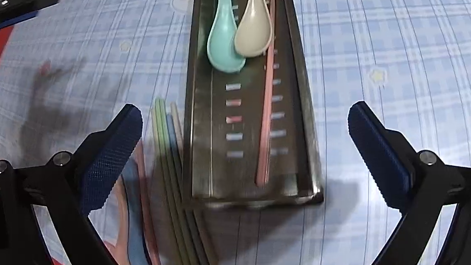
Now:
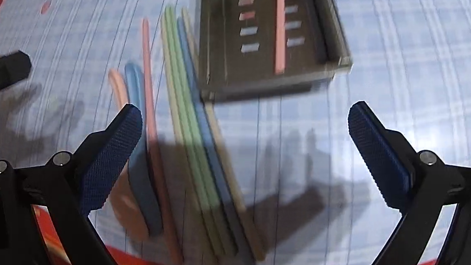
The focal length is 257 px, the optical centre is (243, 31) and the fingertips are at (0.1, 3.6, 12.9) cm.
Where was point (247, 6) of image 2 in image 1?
[234, 107]
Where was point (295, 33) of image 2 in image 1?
[279, 143]
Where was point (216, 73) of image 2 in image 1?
[202, 183]
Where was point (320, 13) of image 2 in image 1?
[303, 119]
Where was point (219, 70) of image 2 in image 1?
[205, 181]
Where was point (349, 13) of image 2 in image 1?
[337, 120]
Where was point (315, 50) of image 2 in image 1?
[297, 162]
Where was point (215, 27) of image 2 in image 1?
[203, 129]
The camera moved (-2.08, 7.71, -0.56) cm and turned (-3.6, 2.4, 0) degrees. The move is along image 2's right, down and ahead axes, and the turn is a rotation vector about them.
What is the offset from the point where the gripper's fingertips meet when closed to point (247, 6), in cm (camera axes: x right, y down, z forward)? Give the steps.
In image 1: (234, 107)
Lens distortion: small
Corrected for the turn = (234, 107) rotated by (3.6, -2.4, 0) degrees = (223, 90)
Parallax in y = 90 - 6 = 84 px
Pixels from centre = 90 - 31 = 59 px
Depth = (focal length × move down - pixels from centre × move ahead) / parallax = (257 × 7.71 - 59 × (-0.56)) / 84 = (1981.47 - (-33.04)) / 84 = 2014.51 / 84 = 24.0 cm
Right of the camera = (x - centre x) × depth / focal length = (247 - 243) × 24.0 / 257 = 0.4 cm
Down from the camera = (y - centre y) × depth / focal length = (6 - 31) × 24.0 / 257 = -2.3 cm
From the fingertips = (right, down, depth) - fingertips = (0.4, -2.3, 24.0) - (0.1, 3.6, 12.9) = (0.3, -5.9, 11.1) cm
Between the fingers? no
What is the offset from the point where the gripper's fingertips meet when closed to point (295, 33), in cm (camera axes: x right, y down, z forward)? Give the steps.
In image 1: (279, 143)
Lens distortion: too large to triangulate
Depth ≈ 20.7 cm
Right of the camera = (x - centre x) × depth / focal length = (295 - 243) × 20.7 / 257 = 4.2 cm
Down from the camera = (y - centre y) × depth / focal length = (33 - 31) × 20.7 / 257 = 0.2 cm
From the fingertips = (right, down, depth) - fingertips = (4.2, 0.2, 20.7) - (0.1, 3.6, 12.9) = (4.1, -3.4, 7.8) cm
Between the fingers? no
